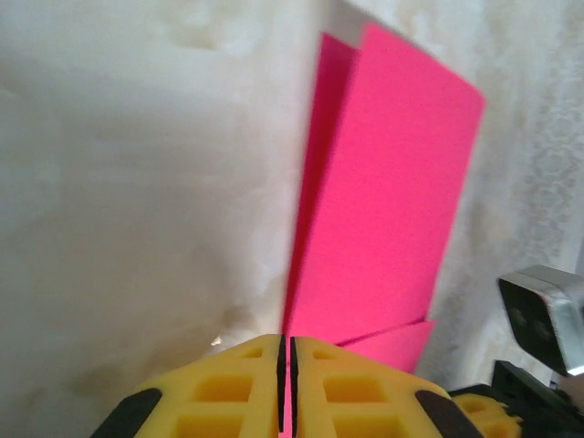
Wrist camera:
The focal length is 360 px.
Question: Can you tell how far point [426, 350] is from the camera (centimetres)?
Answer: Approximately 19.5 centimetres.

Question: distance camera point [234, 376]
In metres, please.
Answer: Approximately 0.071 metres.

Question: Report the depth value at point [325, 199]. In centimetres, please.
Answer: Approximately 11.2 centimetres.

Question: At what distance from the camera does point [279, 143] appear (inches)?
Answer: Approximately 3.9 inches.

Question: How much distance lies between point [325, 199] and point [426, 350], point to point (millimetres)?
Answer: Approximately 130 millimetres.

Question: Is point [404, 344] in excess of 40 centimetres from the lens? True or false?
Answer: False.

